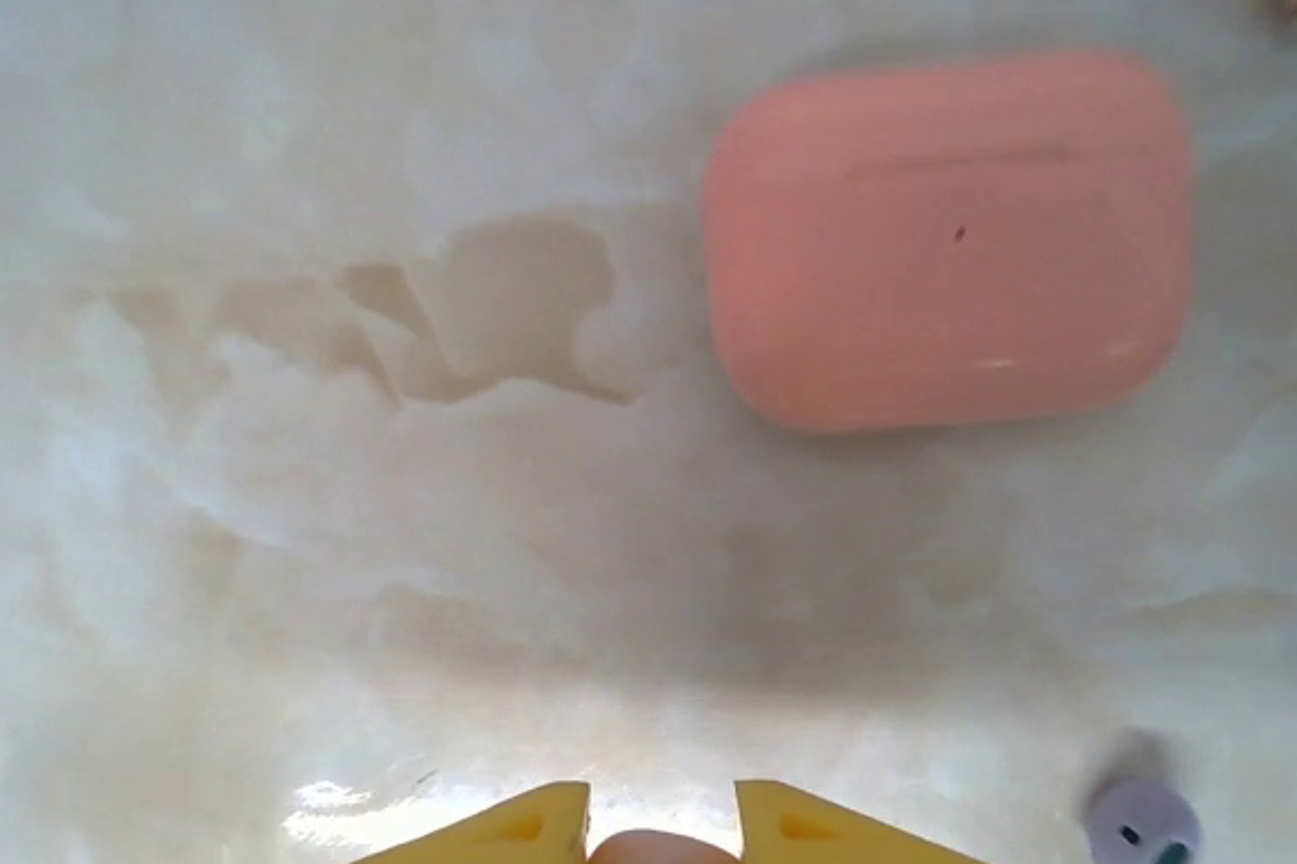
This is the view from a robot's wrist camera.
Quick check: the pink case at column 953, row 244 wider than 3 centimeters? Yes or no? Yes
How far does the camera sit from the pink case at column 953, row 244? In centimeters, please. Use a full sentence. From where the picture was taken, the pink case at column 953, row 244 is about 10.5 centimeters away.
